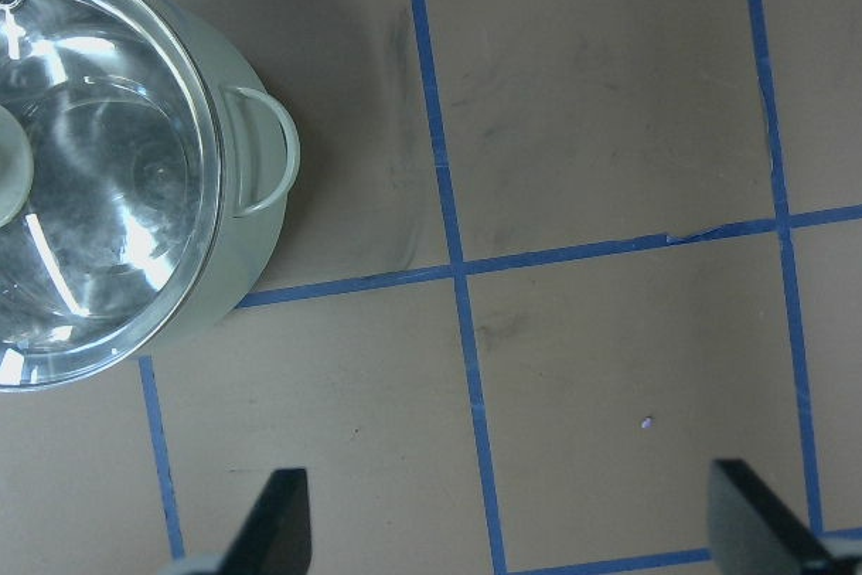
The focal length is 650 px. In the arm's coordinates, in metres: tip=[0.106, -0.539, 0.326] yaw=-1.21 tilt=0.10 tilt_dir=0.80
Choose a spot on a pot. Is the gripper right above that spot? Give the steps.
Pot: at (150, 153)
Where the gripper would land: (492, 313)
Error right in the image ≈ -0.224 m
Error up in the image ≈ 0.114 m
Image right, in the arm's axes = (cos(yaw), sin(yaw)) = (cos(-1.21), sin(-1.21)) = (0.353, -0.936)
Image up, in the arm's axes = (-sin(yaw), cos(yaw)) = (0.936, 0.353)
Move = error right × image right + error up × image up = -0.224 × (0.353, -0.936) + 0.114 × (0.936, 0.353) = (0.028, 0.250) m
Goal = tip + move = (0.106, -0.539) + (0.028, 0.250) = (0.134, -0.289) m
Distance to move = √(0.028² + 0.250²) = 0.252 m
Lined up (within 0.02 m)? 0.252 ≥ 0.02, so no
